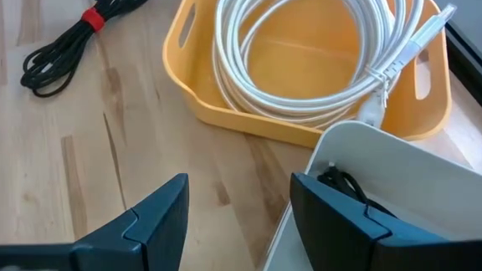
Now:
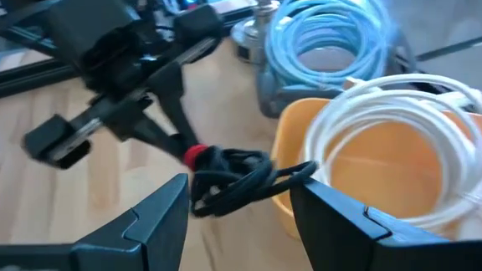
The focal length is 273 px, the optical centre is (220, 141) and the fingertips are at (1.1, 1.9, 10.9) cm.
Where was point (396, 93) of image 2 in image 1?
out of view
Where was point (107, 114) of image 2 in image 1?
out of view
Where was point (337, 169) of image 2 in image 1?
[256, 53]
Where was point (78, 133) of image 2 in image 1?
out of view
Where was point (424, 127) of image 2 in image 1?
out of view
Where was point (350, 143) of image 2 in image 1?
[272, 18]
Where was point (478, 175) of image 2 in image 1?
[391, 49]
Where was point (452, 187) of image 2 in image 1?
[365, 66]
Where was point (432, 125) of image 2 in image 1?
out of view
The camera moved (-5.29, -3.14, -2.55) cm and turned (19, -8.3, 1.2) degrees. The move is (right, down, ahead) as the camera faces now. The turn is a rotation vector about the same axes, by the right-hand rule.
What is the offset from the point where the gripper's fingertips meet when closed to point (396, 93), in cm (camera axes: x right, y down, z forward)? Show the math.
Same point in image 1: out of view, so can't triangulate
Depth by eye: about 24.5 cm
Right of the camera: about 16.0 cm
Down from the camera: about -4.4 cm
Offset = (right, down, depth) - fingertips = (16.0, -4.4, 24.5) - (1.1, 1.9, 10.9) = (14.9, -6.3, 13.6) cm
Between the fingers? no
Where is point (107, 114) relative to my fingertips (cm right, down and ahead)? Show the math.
Same point in image 1: out of view, so can't triangulate
Depth by eye: about 20.3 cm
Right of the camera = (x - centre x) * depth / focal length = (107 - 220) * 20.3 / 273 = -8.4 cm
Down from the camera = (y - centre y) * depth / focal length = (114 - 141) * 20.3 / 273 = -2.0 cm
Offset = (right, down, depth) - fingertips = (-8.4, -2.0, 20.3) - (1.1, 1.9, 10.9) = (-9.5, -3.9, 9.4) cm
Between the fingers? no
